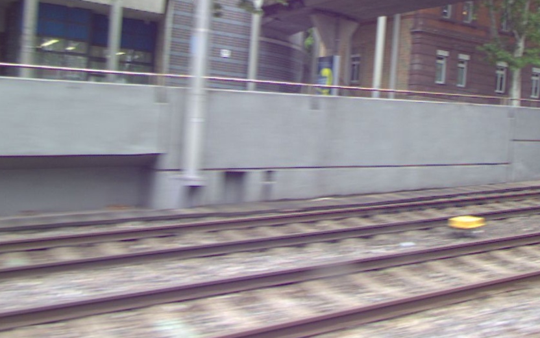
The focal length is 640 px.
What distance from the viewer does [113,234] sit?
945 cm

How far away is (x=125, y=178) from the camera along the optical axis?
1232 cm

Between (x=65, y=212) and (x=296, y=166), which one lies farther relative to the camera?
(x=296, y=166)

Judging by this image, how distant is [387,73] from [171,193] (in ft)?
93.9

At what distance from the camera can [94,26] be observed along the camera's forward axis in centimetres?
3083

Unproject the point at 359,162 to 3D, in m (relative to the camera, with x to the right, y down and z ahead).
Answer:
(2.02, -0.14, 14.37)

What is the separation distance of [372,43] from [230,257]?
3354cm

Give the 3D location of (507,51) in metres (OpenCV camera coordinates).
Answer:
(12.60, -5.98, 33.45)

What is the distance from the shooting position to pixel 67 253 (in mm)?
8897

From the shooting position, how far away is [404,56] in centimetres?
3763

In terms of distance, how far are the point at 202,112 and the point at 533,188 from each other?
26.7ft

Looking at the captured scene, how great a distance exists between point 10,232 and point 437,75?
106 feet

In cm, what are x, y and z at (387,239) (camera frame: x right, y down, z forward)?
(181, 103, 983)

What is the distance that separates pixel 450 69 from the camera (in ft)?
126

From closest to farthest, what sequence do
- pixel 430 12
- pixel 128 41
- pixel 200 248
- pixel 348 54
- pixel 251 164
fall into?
pixel 200 248 < pixel 251 164 < pixel 128 41 < pixel 430 12 < pixel 348 54

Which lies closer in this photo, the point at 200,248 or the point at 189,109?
the point at 200,248

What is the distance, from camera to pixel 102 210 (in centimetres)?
1202

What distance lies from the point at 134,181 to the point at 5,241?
10.3ft

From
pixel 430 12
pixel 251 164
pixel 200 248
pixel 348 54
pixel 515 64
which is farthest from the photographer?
pixel 348 54

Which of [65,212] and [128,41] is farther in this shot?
[128,41]

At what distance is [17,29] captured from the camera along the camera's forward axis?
28.7m

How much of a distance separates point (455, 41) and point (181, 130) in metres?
30.1

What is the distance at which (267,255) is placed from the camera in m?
8.66
